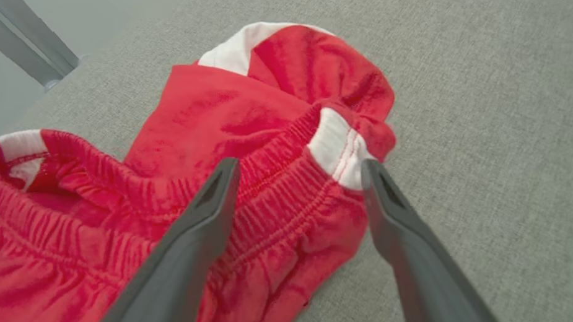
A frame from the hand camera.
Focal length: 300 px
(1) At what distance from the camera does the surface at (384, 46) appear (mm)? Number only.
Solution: 204
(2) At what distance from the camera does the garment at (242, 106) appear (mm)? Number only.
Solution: 147
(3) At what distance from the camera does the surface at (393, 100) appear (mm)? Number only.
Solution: 179
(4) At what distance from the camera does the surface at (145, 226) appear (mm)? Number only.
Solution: 134
